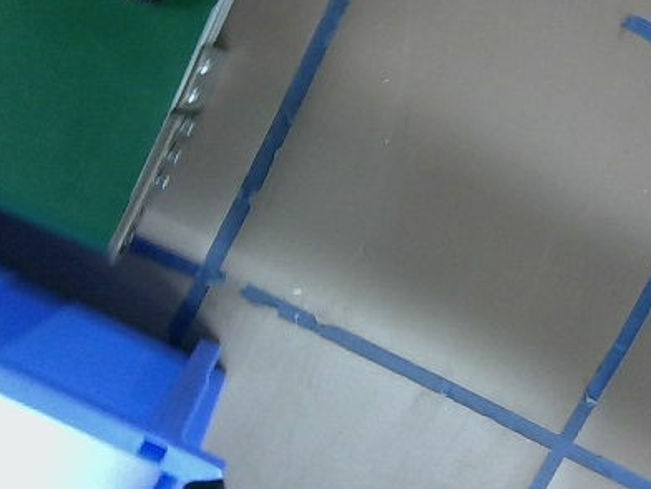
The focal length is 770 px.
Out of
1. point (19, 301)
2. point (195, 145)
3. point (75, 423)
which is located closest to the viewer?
point (75, 423)

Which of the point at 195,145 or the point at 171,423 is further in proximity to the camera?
the point at 195,145

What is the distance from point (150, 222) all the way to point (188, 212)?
0.86 inches

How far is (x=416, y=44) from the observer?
1.398 feet

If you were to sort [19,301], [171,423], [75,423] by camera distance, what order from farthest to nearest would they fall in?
[19,301] → [171,423] → [75,423]

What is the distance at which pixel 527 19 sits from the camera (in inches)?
16.69

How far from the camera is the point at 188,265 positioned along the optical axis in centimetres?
44.6

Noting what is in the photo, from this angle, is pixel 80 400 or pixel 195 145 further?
pixel 195 145

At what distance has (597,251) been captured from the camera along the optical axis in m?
0.45

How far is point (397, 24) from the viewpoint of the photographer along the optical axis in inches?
16.71

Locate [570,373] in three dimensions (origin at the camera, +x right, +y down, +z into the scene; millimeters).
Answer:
(148, 78, 457)

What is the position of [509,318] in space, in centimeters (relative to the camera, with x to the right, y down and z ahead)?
(10.9, 4.4, 45.2)

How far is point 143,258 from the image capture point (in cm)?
44.5

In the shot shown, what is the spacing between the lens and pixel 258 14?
1.390 feet

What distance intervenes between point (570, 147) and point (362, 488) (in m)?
0.24

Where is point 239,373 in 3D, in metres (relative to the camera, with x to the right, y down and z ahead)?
(-0.049, 0.075, 0.457)

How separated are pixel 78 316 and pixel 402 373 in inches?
7.23

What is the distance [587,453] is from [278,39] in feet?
1.01

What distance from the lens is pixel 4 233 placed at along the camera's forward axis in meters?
0.44

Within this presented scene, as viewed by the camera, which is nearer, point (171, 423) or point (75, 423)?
point (75, 423)

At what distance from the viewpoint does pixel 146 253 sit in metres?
0.45

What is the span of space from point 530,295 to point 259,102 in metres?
0.19

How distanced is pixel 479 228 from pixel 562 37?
0.12 m
